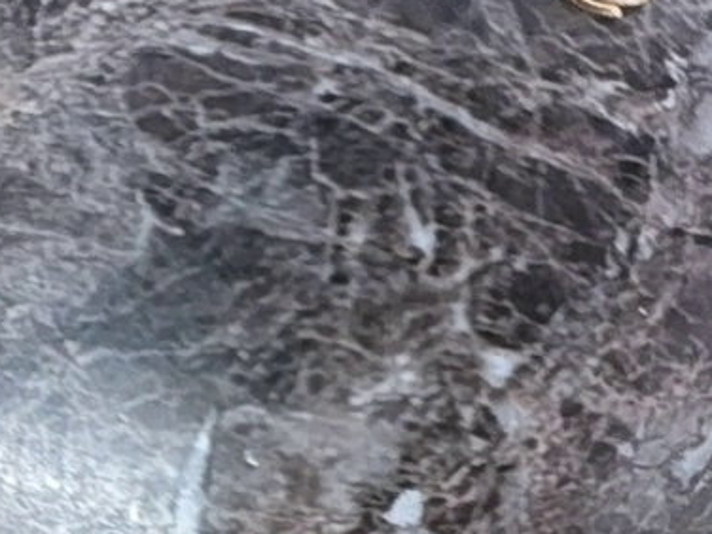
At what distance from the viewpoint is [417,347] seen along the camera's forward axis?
89 mm

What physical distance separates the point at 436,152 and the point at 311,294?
26 millimetres

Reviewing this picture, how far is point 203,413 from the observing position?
8.8 cm

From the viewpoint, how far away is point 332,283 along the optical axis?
3.49 inches

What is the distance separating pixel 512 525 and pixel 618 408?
24 mm

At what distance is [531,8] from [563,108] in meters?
0.016

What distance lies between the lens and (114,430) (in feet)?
0.289

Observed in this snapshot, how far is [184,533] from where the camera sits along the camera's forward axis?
0.289ft

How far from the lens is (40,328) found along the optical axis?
88 mm

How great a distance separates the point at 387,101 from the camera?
89 millimetres

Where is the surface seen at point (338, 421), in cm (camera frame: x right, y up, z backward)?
(-0.3, -2.1, -8.9)

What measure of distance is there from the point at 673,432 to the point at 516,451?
0.085 feet

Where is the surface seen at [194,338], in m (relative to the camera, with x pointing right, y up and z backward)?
(-0.023, -0.010, -0.088)

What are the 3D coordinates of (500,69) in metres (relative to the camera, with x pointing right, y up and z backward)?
(0.021, 0.029, -0.089)

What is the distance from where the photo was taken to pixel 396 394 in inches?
3.49

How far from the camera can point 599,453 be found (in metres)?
0.089

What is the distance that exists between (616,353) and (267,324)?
0.166 ft
